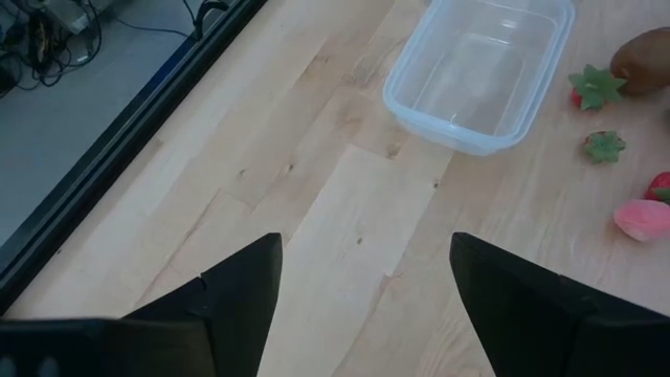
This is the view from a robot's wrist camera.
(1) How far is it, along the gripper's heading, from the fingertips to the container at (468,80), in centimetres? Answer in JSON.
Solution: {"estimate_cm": 27}
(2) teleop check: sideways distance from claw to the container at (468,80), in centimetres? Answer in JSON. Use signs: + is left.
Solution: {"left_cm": -12}
